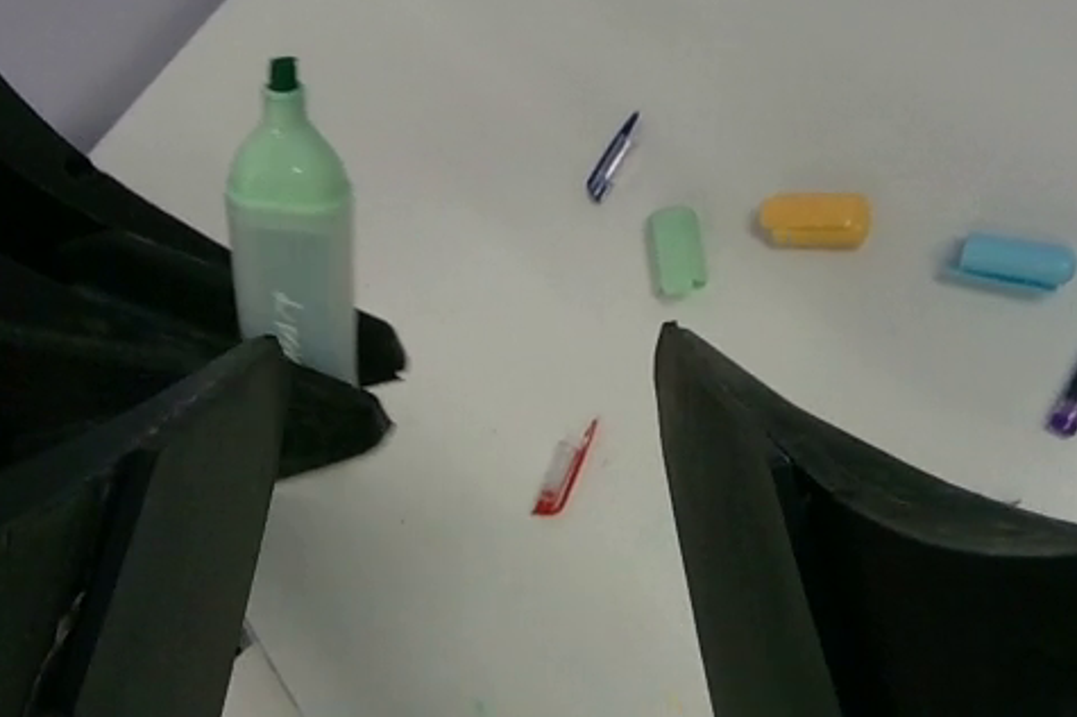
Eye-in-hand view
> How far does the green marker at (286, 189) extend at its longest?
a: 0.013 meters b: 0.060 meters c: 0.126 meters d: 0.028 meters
b
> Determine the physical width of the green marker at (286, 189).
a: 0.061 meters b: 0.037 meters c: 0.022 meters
c
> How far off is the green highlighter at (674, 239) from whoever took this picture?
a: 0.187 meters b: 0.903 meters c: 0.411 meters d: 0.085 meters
c
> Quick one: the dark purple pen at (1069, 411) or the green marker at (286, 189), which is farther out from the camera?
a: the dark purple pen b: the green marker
a
